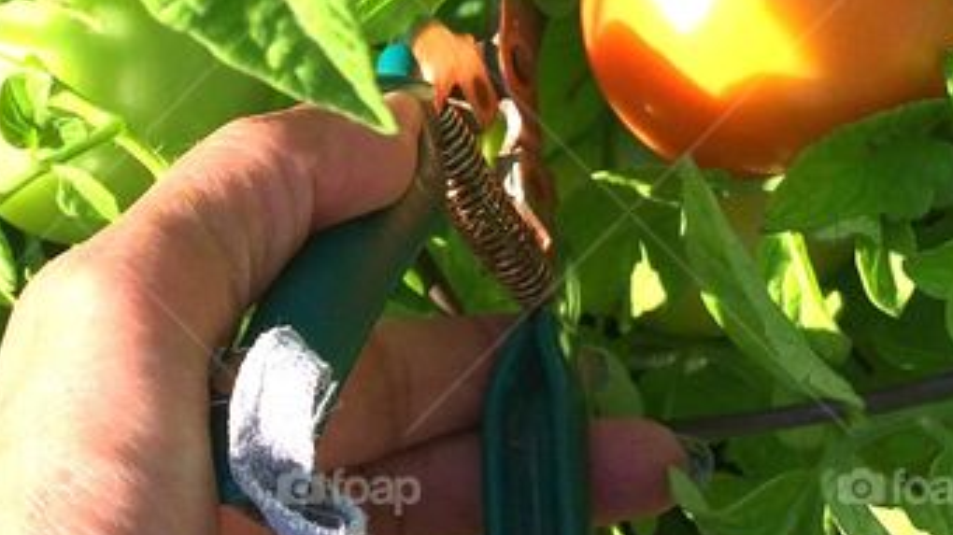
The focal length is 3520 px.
Could you work out the distance between the pruning shears at (517, 424) and the coiled spring at (489, 211), in centimeters? Roughly is fine. Say it as you would aloud.

Four centimetres.

Please determine how far apart the spot at pixel (503, 219) and the spot at pixel (525, 463) are. Answer in centimeters. Roughly is fine. Say it as you would aloud.

Five centimetres.

Let me check the distance from the spot at pixel (629, 222) to the spot at pixel (699, 1). Answer in centimeters. Roughly is fine. Say it as you would aloud.

Eight centimetres.

For this image, determine the depth of the pruning shears. Answer in centimeters. Roughly is fine. Say it as you would aloud.

Sixty-six centimetres.

Give me the range from the camera to the spot at pixel (525, 463). Answer in centimeters. Roughly is fine. Say it as you would aloud.

Sixty-five centimetres.

Given 30 centimetres, is the coiled spring nearer the camera than that?

No.

How far is the spot at pixel (629, 222) from me, looking through this camera, in centimeters? Roughly is fine. Say it as you would aloud.

Sixty-nine centimetres.

What depth does the camera see the spot at pixel (699, 1) at, in centimeters? Roughly is fine. Say it as you would aloud.

Sixty-two centimetres.

